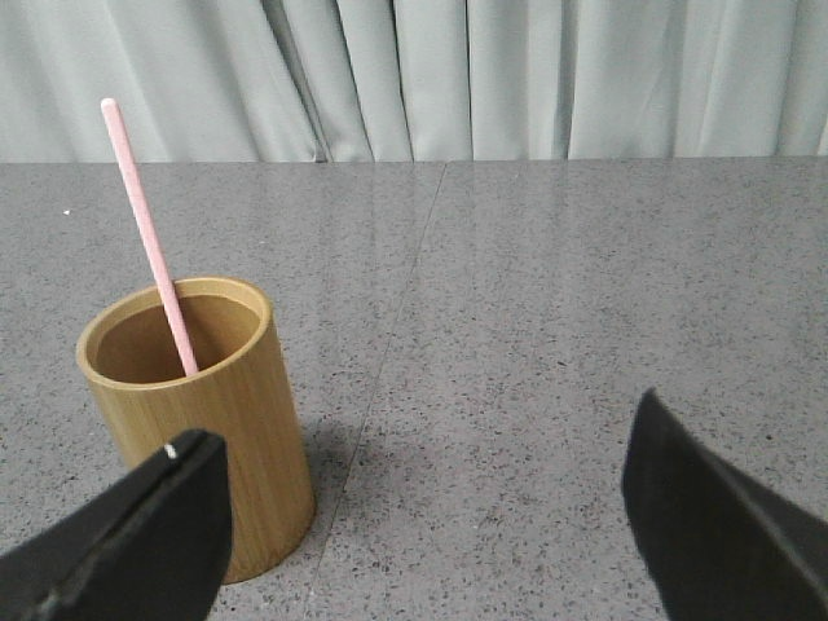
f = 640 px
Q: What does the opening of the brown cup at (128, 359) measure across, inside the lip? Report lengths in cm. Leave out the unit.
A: 7.6
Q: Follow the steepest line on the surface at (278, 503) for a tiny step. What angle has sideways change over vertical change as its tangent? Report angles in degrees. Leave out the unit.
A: 1
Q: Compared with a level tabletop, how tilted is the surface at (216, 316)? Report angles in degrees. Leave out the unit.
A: 86
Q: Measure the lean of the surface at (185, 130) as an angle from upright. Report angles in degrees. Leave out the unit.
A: 2
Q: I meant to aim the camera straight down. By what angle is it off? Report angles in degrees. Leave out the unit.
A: 55
